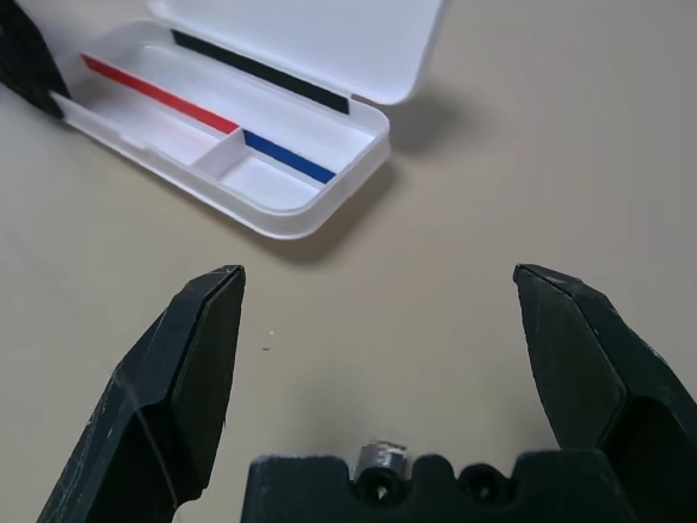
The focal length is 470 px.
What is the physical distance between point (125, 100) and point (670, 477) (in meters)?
0.29

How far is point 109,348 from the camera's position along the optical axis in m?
0.18

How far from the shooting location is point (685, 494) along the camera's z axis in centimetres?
6.9

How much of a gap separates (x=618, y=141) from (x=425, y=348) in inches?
7.25

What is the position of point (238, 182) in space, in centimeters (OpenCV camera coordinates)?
(-5.6, -4.0, 23.8)

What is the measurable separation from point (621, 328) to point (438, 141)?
0.20m

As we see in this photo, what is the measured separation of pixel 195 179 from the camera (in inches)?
8.48

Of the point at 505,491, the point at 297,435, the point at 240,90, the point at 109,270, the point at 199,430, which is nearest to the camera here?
the point at 505,491

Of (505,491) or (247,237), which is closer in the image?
(505,491)

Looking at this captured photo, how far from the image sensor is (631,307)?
212 millimetres

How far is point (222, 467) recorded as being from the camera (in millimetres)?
164

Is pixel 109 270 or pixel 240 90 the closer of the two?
pixel 109 270

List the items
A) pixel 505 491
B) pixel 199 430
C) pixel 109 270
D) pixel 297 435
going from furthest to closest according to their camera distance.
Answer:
pixel 109 270, pixel 297 435, pixel 199 430, pixel 505 491

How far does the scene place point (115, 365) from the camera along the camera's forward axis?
18.2 cm

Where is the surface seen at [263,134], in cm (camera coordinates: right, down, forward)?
(-4.7, -7.0, 25.6)

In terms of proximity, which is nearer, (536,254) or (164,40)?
(536,254)

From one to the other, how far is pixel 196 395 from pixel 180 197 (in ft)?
0.54

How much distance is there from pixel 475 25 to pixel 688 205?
0.19 m

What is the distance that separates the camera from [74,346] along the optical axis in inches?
7.26

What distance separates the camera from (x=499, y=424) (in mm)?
179

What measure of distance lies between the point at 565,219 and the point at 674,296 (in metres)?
0.06

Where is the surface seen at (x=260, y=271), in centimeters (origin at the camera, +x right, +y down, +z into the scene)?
(-3.9, 0.4, 21.1)

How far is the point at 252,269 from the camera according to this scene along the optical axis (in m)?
0.21
